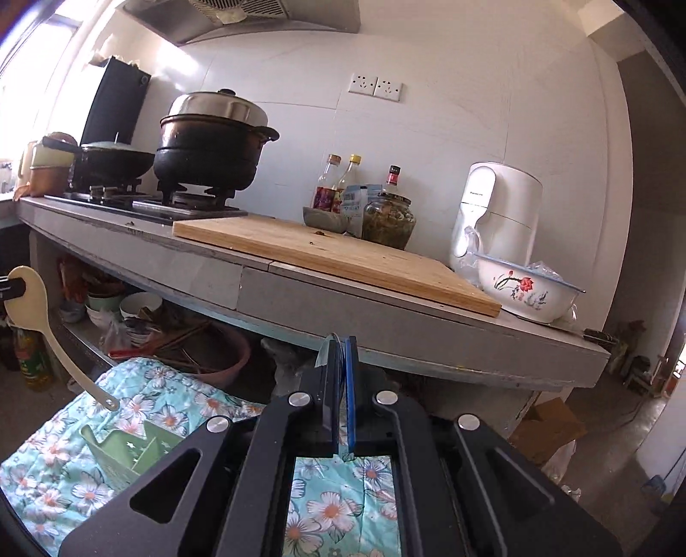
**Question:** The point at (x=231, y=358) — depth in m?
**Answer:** Its depth is about 0.621 metres.

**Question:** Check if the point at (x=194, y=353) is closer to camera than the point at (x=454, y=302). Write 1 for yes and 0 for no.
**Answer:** 0

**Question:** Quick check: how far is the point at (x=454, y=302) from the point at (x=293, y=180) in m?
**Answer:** Best guess: 0.688 metres.

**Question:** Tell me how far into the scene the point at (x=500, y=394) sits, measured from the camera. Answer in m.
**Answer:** Roughly 0.353 metres.

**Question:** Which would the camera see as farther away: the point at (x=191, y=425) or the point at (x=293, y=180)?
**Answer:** Farther: the point at (x=293, y=180)

